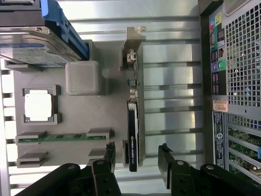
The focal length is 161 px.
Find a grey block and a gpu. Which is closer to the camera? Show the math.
Grey block: pixel (82, 78), depth ~ 13.2 cm
Gpu: pixel (133, 123), depth ~ 20.0 cm
Comparison: 13.2 < 20.0
Closer: grey block
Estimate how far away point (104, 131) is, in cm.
26.4
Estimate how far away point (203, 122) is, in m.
0.274
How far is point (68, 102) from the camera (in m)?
0.272
